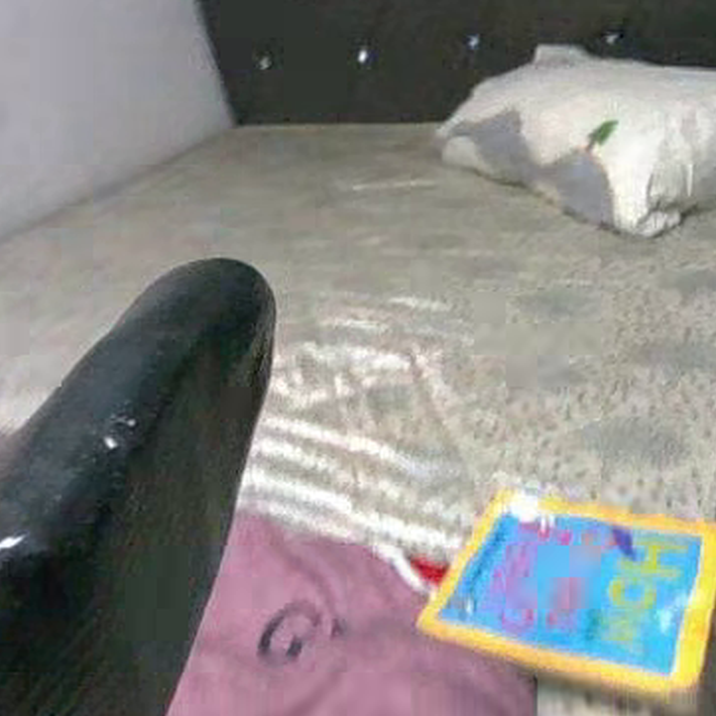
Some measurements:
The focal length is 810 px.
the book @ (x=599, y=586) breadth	18 cm
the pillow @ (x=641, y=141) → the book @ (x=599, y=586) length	68 cm
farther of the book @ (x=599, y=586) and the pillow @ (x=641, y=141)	the pillow
